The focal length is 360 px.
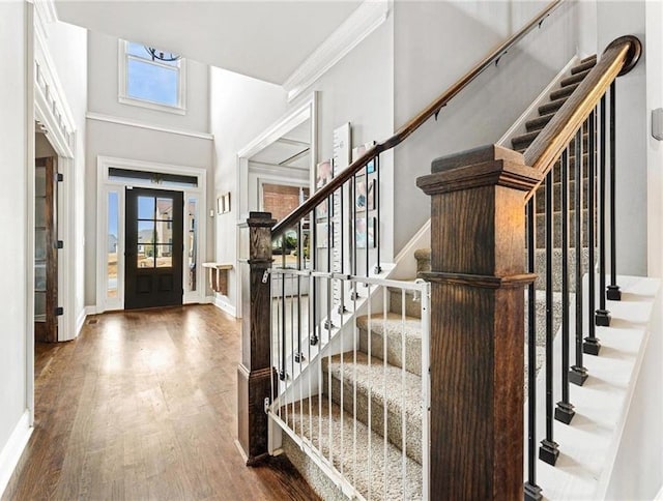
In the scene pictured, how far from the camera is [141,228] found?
5676mm

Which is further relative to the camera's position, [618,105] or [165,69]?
[165,69]

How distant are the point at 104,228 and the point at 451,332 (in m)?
5.96

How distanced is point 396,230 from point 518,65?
1949 mm

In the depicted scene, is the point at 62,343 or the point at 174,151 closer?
the point at 62,343

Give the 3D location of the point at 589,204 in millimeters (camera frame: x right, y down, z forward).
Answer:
(822, -147, 1135)

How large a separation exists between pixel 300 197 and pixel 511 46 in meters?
4.58

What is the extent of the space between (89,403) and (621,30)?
11.0ft

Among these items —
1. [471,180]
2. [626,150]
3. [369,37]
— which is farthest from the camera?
[369,37]

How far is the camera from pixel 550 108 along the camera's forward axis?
2.93 m

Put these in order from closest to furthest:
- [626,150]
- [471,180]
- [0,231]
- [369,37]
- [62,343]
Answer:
1. [471,180]
2. [626,150]
3. [0,231]
4. [369,37]
5. [62,343]

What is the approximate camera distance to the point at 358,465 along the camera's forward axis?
134cm

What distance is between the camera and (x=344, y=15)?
2492mm

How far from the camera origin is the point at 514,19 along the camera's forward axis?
118 inches

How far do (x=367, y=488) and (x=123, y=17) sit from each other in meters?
3.07

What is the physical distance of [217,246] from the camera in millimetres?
6027

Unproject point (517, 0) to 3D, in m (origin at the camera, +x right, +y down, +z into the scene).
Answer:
(1.57, -2.11, 3.01)

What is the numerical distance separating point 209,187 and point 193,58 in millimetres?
3452

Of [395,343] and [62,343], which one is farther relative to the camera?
[62,343]

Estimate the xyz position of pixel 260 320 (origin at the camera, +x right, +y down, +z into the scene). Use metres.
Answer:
(-0.35, 0.35, 1.78)

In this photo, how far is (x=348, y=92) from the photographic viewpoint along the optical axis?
2.74 meters

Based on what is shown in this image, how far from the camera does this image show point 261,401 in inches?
69.6

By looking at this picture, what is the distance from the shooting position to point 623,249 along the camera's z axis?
1315mm
